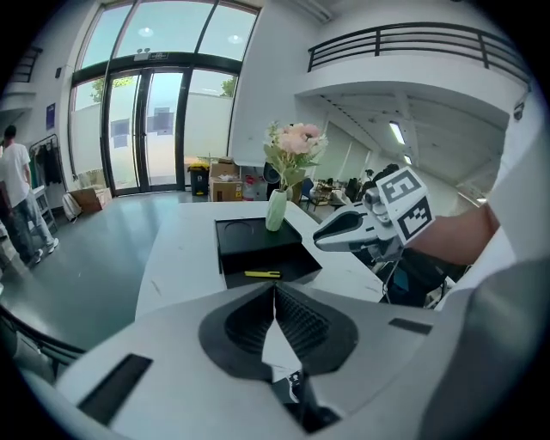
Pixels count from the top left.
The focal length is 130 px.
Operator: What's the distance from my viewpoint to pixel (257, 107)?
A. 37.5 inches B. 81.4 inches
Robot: B
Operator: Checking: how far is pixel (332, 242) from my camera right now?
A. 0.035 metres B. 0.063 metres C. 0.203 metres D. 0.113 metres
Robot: C
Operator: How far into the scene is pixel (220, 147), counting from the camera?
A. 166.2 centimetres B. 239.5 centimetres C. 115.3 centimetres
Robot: B
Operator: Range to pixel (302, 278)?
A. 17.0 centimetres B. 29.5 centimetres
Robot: B
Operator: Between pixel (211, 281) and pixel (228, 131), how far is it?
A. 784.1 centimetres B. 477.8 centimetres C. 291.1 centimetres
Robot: C
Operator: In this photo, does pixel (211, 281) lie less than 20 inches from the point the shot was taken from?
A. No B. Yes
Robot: B
